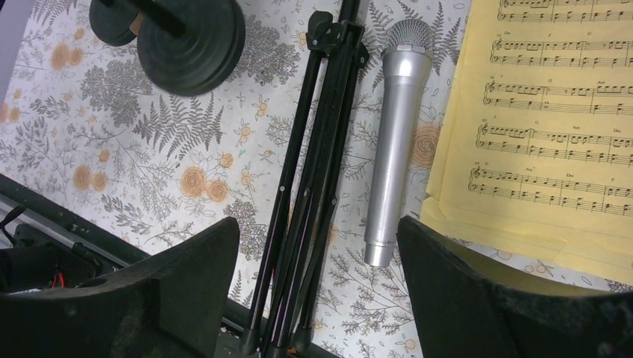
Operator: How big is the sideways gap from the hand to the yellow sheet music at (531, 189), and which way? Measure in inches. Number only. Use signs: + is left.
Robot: -7
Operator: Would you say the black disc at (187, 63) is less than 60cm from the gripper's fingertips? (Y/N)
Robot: Y.
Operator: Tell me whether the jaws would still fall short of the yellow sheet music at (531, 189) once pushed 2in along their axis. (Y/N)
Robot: Y.
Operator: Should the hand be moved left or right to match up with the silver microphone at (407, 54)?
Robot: right
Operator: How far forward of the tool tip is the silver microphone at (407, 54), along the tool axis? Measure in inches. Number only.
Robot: 8
